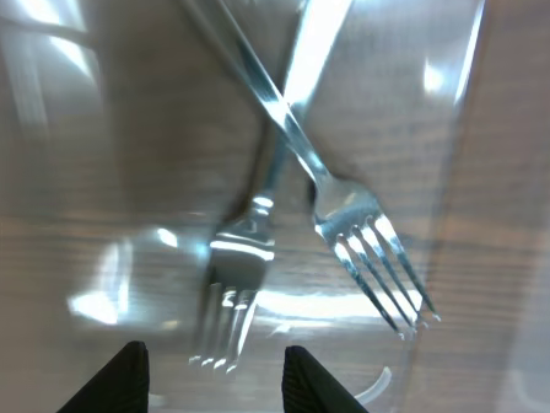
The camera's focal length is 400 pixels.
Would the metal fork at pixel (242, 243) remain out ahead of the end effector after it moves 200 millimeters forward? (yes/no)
No.

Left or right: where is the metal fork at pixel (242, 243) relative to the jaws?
Right.

